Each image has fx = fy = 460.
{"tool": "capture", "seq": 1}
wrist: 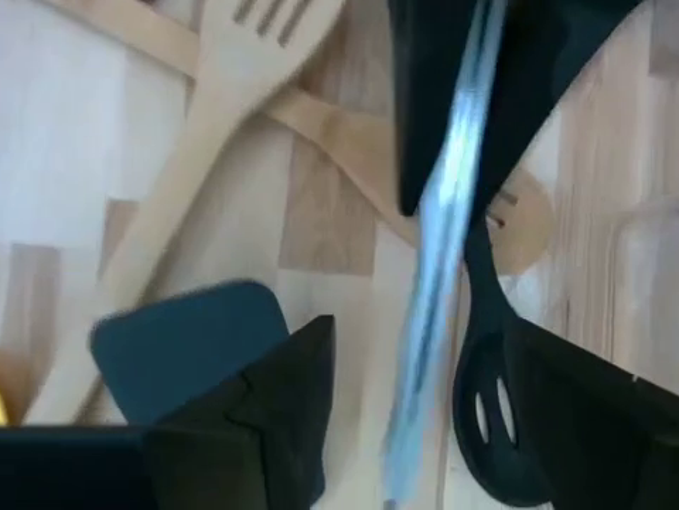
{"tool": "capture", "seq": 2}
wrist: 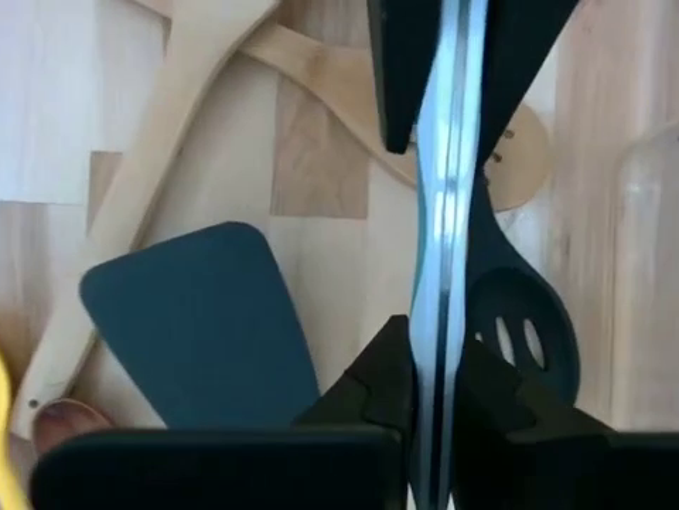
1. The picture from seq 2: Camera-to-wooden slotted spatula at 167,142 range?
~22.3 cm
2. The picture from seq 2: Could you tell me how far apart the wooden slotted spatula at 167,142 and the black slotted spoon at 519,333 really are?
~18.9 cm
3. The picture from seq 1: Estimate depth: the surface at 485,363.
~20.8 cm
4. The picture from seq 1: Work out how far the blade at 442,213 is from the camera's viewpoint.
~10.2 cm
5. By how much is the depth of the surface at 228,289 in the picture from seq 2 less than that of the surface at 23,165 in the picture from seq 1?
5.3 cm
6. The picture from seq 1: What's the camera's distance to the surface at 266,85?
~22.1 cm
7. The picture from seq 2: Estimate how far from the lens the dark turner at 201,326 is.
~19.2 cm
